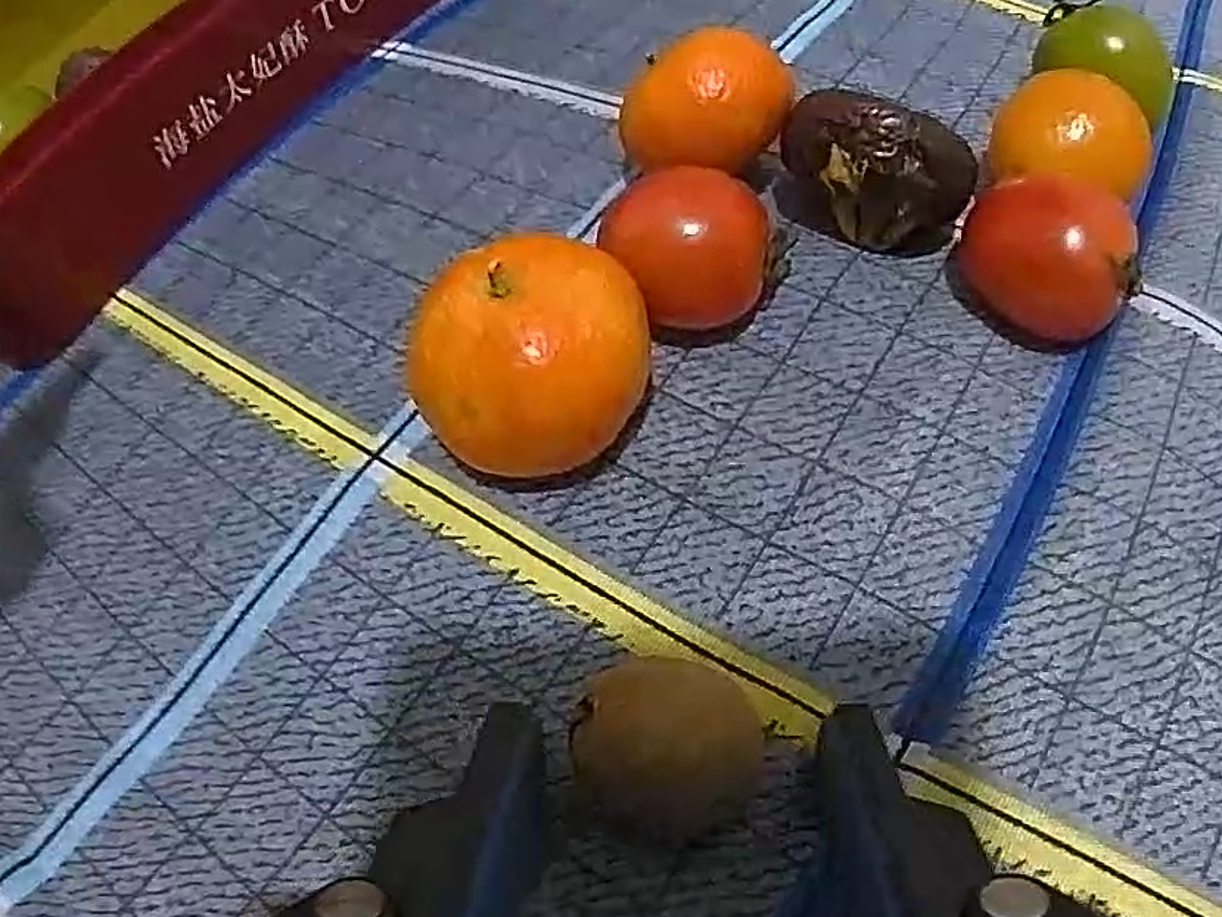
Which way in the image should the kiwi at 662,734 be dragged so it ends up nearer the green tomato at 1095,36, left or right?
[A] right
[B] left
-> [A]
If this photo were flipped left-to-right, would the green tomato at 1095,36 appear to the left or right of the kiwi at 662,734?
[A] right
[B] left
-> [B]
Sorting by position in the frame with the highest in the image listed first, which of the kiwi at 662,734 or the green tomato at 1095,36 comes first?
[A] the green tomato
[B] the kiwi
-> [A]
